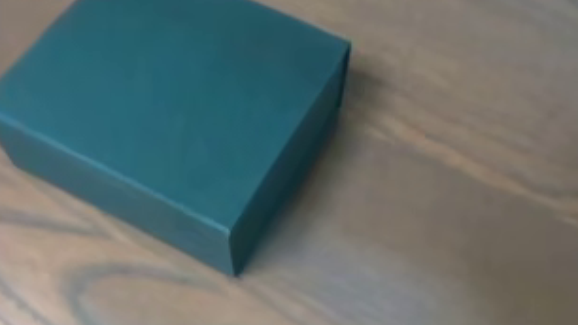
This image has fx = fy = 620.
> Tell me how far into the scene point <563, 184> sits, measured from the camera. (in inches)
19.9
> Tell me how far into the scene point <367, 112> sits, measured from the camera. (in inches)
21.1
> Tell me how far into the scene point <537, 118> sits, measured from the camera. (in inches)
21.2
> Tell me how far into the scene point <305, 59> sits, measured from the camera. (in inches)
17.9
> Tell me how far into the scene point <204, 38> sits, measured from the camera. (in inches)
18.2
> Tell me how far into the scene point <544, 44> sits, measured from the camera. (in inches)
23.0
